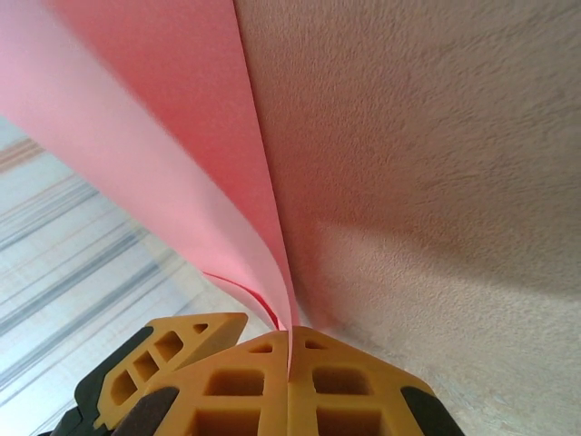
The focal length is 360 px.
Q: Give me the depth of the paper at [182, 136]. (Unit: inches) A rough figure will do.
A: 4 inches
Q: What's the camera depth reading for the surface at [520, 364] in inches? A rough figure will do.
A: 3 inches
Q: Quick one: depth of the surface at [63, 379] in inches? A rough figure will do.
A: 25 inches
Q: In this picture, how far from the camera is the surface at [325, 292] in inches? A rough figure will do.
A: 6 inches
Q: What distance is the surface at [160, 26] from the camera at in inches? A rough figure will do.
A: 4 inches
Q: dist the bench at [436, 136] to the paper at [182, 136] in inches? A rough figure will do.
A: 3 inches
